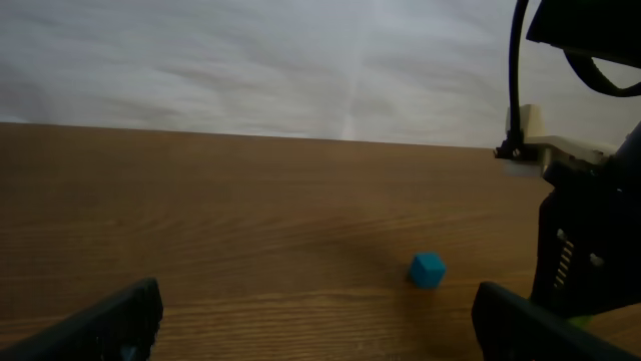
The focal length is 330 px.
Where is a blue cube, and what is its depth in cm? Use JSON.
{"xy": [428, 270], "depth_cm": 34.7}
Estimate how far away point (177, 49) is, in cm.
52.7
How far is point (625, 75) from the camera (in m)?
0.762
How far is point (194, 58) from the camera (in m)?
0.541
